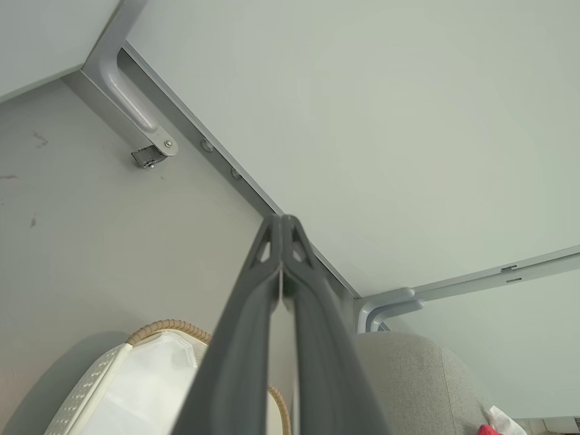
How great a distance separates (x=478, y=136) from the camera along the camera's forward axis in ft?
1.790

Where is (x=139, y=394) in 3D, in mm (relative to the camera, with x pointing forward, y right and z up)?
(379, -199, -235)

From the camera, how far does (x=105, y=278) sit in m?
0.446

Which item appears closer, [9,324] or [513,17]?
[9,324]

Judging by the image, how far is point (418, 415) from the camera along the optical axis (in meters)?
0.504

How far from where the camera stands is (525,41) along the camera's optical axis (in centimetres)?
43.1

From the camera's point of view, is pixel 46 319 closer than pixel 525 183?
Yes

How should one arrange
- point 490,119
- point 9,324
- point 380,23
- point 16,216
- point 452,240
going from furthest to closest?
point 452,240
point 490,119
point 380,23
point 16,216
point 9,324

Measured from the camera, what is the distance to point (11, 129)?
40.3cm

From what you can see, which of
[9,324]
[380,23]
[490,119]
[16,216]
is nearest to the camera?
[9,324]

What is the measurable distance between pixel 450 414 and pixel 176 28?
2.703ft

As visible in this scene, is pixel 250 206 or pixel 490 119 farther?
pixel 250 206

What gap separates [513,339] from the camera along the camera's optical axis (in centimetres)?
93.4

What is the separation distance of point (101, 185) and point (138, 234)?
0.107 metres

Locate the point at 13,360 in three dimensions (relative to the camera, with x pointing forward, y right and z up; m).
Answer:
(0.327, -0.335, -0.176)

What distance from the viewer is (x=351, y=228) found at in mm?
758

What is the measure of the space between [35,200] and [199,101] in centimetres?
34.8

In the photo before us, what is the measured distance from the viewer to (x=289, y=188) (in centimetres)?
71.0

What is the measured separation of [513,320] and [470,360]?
26.9cm

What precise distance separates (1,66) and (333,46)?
18.10 inches

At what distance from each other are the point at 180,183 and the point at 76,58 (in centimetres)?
28.8

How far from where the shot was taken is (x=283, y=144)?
0.632 m

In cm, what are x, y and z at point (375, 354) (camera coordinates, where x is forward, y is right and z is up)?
(61.7, 17.5, -27.9)
